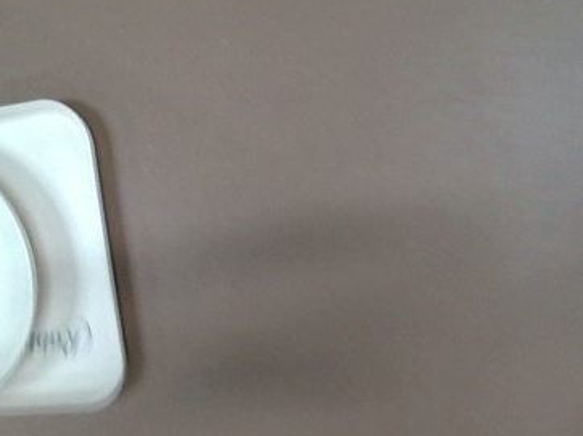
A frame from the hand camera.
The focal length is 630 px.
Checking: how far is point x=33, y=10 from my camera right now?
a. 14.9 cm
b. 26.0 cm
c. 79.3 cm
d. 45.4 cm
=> d
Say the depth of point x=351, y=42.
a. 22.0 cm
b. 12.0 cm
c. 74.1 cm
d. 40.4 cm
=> d
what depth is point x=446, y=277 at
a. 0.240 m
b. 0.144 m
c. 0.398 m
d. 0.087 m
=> c
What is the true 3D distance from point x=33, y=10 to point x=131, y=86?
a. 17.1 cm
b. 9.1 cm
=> b
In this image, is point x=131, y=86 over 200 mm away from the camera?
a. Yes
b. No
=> a
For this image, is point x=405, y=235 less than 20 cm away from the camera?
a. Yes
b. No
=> b
